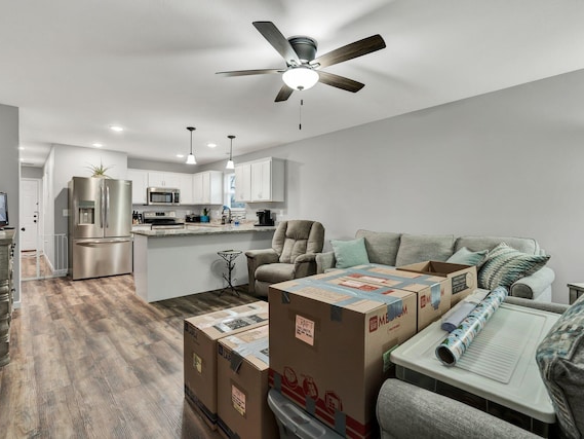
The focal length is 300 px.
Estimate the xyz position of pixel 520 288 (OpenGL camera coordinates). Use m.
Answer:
(1.66, -0.50, -2.22)

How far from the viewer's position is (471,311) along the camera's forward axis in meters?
1.20

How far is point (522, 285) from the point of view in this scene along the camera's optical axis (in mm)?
2214

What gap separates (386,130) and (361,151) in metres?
0.46

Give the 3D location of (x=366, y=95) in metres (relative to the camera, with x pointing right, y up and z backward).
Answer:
(0.81, 1.35, -3.30)

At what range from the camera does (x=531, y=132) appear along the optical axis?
118 inches

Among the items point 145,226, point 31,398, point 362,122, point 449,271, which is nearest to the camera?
point 449,271

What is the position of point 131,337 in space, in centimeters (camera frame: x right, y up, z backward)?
(-153, -113, -287)

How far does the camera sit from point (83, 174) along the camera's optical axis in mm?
5752

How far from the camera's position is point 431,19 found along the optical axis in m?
1.99

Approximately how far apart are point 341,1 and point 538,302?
1.95 meters

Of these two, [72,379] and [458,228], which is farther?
[458,228]

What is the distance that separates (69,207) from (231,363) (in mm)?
5647

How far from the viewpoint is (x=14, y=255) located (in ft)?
11.9

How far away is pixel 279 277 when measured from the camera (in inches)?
151

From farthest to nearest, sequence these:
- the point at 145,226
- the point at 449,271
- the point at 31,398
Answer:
the point at 145,226 → the point at 31,398 → the point at 449,271

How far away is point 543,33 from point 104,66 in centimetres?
343

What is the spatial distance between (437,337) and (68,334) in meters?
3.36

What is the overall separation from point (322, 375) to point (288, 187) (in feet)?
15.4

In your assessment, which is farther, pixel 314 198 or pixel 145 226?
pixel 145 226

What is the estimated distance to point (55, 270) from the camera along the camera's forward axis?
5.52 metres

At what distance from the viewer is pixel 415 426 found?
78cm

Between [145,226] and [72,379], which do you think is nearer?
[72,379]
